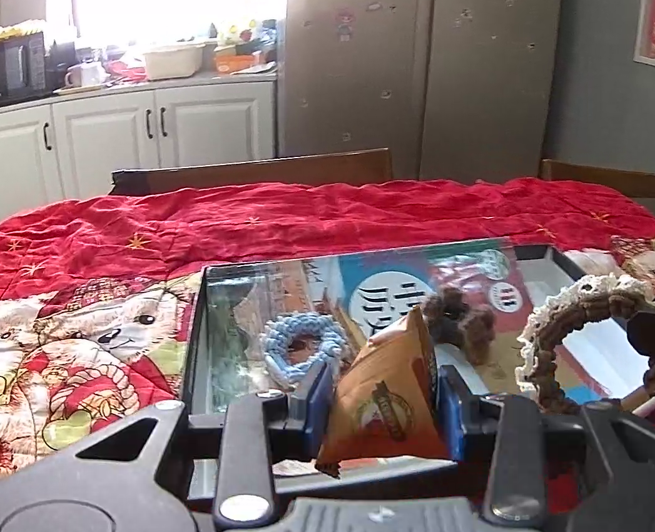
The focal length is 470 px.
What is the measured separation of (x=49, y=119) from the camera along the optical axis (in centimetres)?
152.0

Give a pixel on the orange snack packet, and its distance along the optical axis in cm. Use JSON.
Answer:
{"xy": [388, 402], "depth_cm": 12.8}

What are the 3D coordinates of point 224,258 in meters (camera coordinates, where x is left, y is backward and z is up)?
(0.104, -0.460, 0.007)

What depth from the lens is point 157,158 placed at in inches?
65.87

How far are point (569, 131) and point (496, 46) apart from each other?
1.291 ft

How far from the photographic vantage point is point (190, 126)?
1.64 meters

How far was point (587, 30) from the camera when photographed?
1213 mm

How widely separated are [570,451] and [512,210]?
524 mm

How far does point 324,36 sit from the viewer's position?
1.24m

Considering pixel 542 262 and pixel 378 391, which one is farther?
pixel 542 262

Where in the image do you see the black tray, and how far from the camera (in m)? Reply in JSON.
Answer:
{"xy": [194, 340], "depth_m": 0.299}

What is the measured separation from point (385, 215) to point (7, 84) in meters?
1.77

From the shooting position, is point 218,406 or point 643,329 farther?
point 218,406

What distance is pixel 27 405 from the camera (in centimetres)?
27.4

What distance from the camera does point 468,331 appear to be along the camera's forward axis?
0.960 feet

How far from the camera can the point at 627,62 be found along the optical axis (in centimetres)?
107.9

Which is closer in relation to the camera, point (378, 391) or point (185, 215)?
point (378, 391)

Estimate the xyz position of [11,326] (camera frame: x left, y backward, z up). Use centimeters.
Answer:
(28.6, -34.6, -5.3)

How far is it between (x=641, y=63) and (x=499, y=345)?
1220 mm
